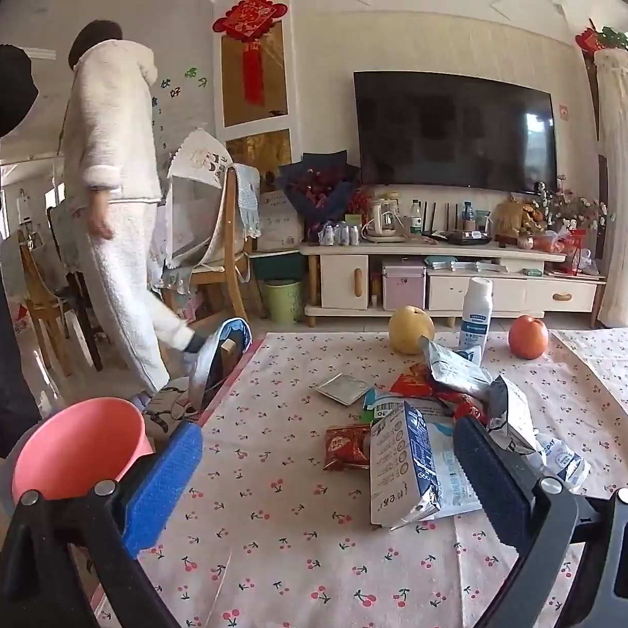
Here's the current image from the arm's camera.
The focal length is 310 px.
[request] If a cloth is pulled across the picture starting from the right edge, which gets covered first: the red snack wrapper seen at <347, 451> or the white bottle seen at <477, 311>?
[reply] the white bottle
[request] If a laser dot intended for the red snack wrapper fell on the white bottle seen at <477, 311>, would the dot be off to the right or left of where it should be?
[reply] right
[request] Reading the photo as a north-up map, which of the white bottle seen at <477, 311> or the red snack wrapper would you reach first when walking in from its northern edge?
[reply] the white bottle
